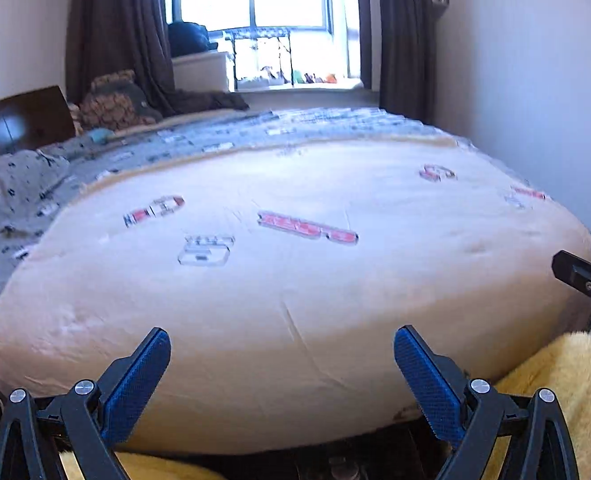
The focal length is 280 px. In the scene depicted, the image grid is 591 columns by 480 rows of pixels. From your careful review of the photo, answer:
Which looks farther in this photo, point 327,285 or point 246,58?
point 246,58

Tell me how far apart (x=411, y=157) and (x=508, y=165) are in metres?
1.14

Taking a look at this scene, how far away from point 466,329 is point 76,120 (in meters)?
2.05

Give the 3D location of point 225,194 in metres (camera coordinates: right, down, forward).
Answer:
(-0.127, -0.084, 0.490)

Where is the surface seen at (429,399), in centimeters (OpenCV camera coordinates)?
(4.6, 5.3, 7.4)

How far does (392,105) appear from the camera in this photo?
1692 mm

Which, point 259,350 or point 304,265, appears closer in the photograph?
point 259,350

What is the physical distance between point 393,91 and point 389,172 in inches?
58.54

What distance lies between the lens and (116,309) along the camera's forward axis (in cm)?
25.5

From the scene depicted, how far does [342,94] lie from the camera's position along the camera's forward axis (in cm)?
173.8

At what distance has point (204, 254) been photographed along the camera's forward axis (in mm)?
334

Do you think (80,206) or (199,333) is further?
(80,206)

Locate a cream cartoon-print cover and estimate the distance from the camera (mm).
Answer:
[283, 254], 327 mm

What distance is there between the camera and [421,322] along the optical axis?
249 millimetres

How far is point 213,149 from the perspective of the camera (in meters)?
0.74

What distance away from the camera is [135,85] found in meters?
1.35

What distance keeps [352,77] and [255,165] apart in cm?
175.9

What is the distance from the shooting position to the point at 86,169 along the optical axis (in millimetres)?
765
